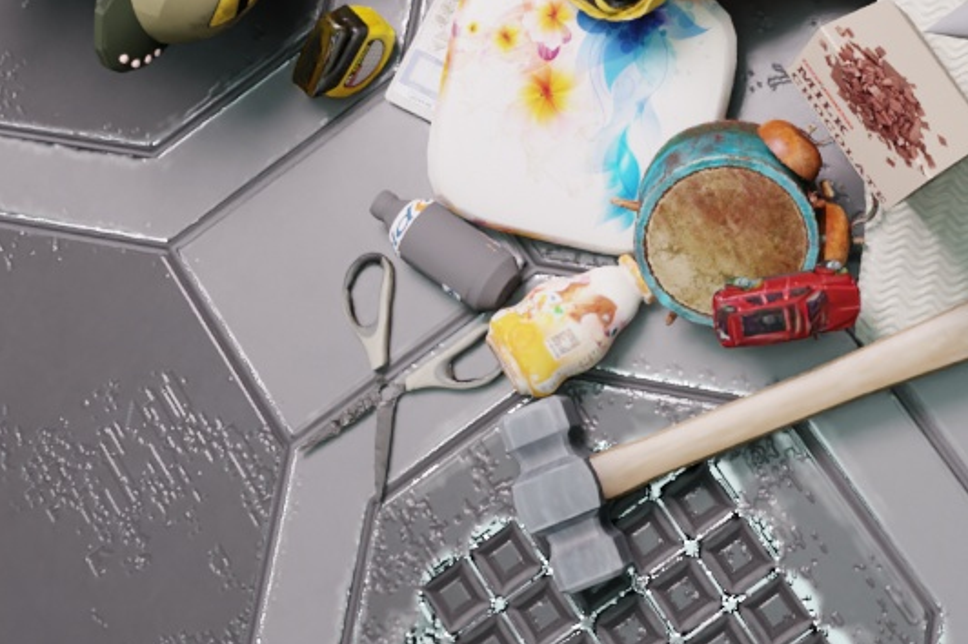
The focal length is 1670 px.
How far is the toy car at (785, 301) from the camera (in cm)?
101.2
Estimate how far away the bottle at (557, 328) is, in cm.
108.1
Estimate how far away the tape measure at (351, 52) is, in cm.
114.6
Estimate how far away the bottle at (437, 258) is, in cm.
111.4
